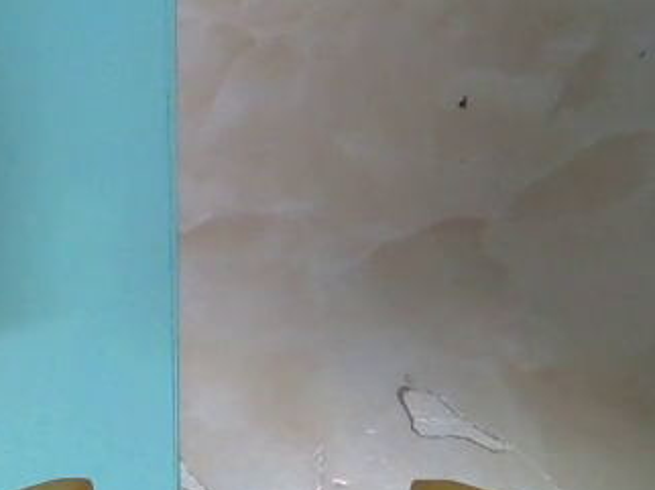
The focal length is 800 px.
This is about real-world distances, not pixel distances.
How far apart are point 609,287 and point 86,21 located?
4.14 inches

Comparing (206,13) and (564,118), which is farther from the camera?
(206,13)

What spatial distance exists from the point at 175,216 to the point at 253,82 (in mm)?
29

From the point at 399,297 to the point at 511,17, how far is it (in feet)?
0.146

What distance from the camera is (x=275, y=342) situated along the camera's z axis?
0.137 m

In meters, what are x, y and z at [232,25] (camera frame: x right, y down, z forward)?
(-0.016, -0.038, 0.135)

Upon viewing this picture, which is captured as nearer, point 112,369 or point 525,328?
point 525,328

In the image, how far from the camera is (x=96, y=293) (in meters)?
0.155

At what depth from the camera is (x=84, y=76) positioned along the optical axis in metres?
0.152

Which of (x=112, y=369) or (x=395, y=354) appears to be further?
(x=112, y=369)

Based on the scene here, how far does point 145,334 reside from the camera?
0.150 metres

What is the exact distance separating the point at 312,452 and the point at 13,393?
2.88 inches

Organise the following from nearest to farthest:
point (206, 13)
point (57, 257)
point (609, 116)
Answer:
point (609, 116) < point (206, 13) < point (57, 257)

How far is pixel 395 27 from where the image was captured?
4.81 inches

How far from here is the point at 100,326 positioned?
15.5 centimetres

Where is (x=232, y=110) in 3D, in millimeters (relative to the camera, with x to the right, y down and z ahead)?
(-16, -23, 137)

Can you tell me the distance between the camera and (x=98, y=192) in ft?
0.501

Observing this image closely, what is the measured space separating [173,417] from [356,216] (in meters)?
0.054

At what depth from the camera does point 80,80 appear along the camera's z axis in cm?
15.2

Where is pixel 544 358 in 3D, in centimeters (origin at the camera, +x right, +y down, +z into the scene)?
(3.0, 1.6, 11.7)

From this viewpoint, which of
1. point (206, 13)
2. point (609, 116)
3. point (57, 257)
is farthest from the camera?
point (57, 257)

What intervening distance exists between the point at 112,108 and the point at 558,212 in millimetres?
84

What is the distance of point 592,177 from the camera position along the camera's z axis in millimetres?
112
